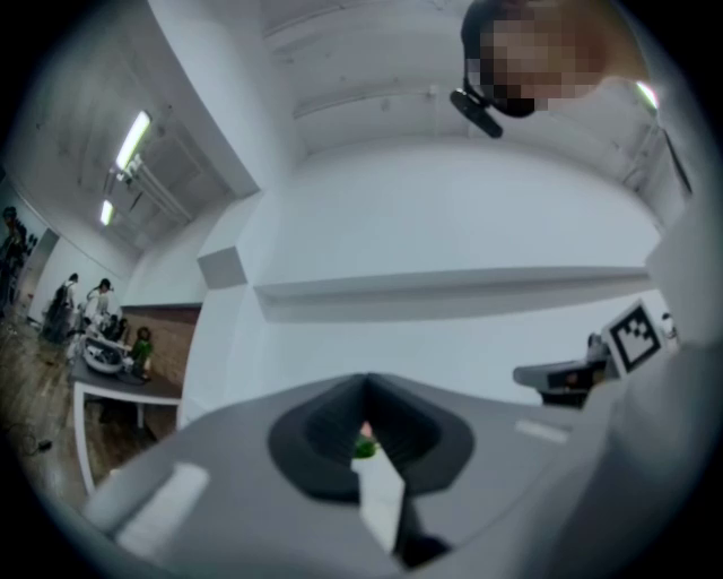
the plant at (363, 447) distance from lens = 39.3 cm
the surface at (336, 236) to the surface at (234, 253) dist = 52.2 cm
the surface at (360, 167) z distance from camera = 113.2 cm
